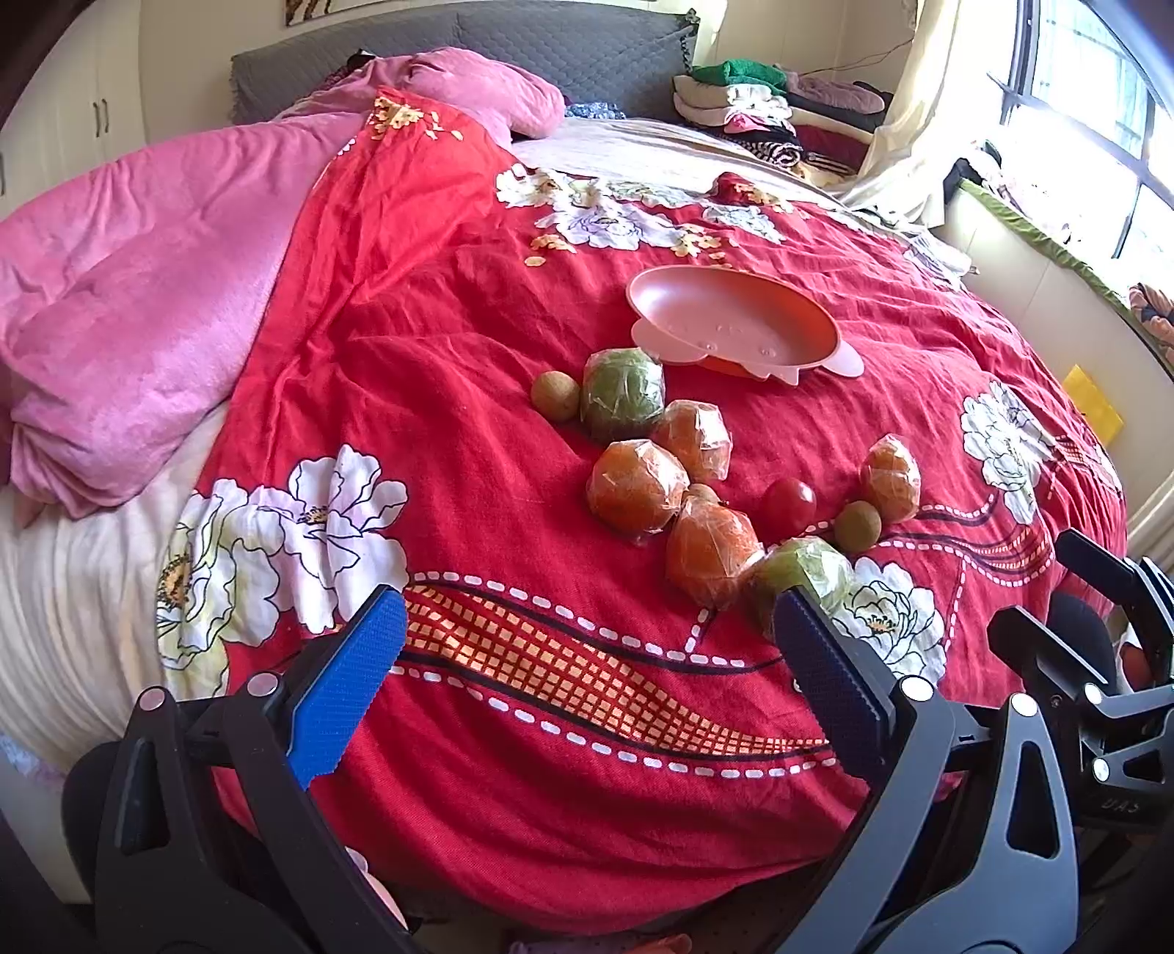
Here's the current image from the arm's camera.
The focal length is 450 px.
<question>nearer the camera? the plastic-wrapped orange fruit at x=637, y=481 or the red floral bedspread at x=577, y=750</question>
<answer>the red floral bedspread</answer>
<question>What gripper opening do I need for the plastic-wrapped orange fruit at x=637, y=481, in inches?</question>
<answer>1.5 in</answer>
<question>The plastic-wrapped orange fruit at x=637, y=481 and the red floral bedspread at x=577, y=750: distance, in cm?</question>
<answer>10.6 cm</answer>
